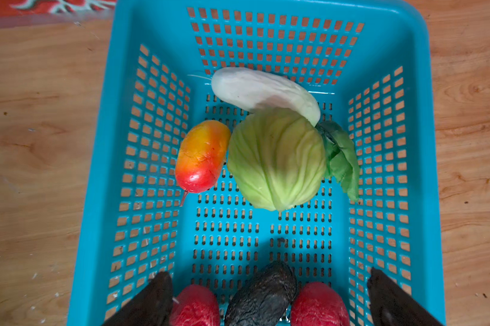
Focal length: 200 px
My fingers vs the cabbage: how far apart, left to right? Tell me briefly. The lateral move that lines the hand up with the cabbage is 7 millimeters right.
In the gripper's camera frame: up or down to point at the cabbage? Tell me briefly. Per the wrist feed, pointing the jaws at the cabbage needs a move up.
